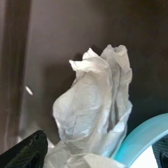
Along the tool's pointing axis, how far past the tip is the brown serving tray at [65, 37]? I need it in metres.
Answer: 0.045 m forward.
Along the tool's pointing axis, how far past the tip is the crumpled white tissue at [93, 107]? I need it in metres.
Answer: 0.012 m forward.
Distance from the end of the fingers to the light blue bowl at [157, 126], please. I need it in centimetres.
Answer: Close to 4.0 cm.
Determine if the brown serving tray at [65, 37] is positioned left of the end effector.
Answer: yes
